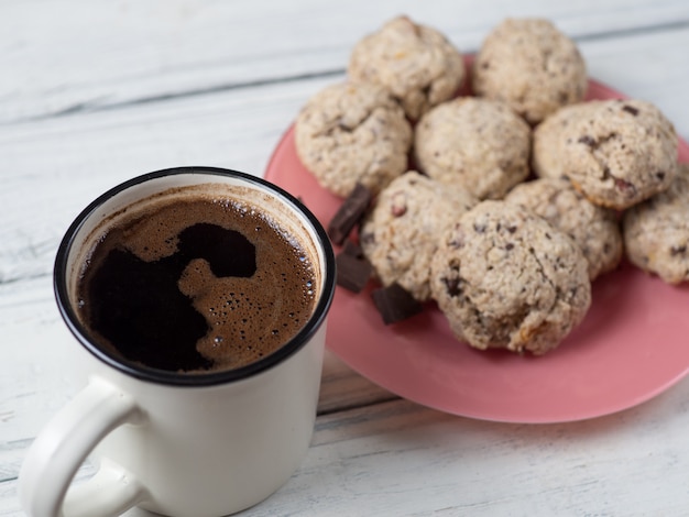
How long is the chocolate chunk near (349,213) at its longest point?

2.4 cm.

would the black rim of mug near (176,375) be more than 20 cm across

No.

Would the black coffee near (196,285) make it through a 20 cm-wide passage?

Yes.

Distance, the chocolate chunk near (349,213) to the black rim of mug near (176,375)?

14.3 cm.

